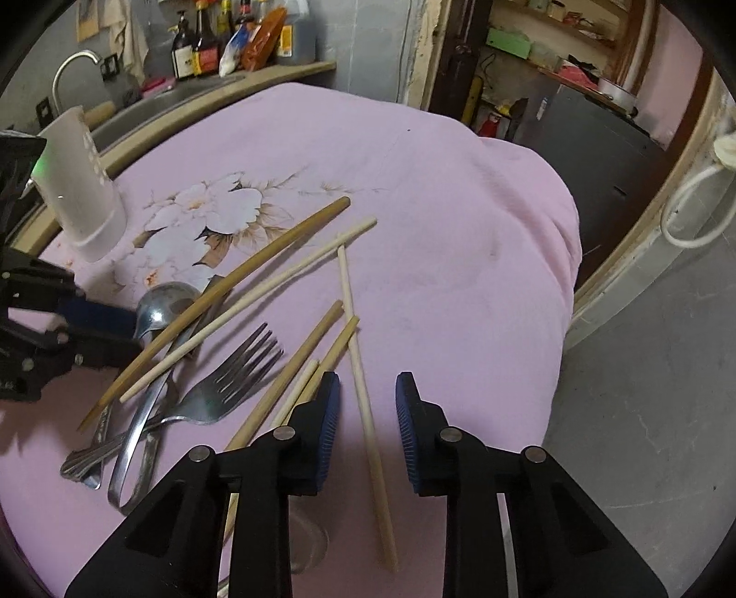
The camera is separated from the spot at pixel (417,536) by 92 millimeters.
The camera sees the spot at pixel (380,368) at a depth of 136 millimeters.
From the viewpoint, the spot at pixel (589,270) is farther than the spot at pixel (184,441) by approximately 621 millimeters.
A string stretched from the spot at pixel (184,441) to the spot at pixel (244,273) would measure 99 millimeters.
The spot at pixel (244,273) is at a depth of 151 millimeters.
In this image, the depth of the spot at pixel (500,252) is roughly 181 millimeters.
